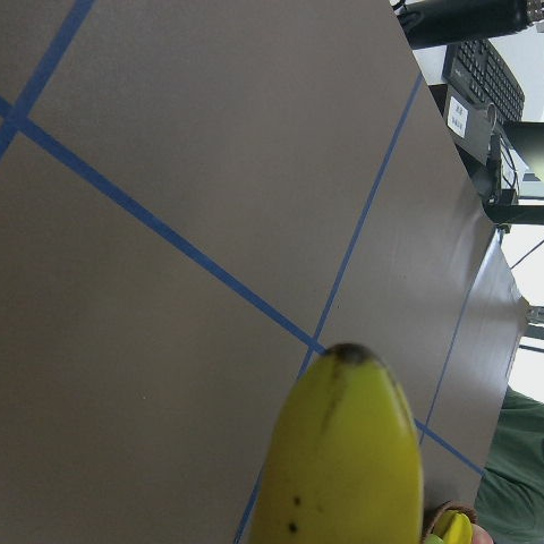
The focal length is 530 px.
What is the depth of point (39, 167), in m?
0.340
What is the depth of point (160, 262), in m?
0.423
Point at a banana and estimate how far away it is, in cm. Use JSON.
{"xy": [342, 467], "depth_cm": 11.2}
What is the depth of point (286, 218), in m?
0.534
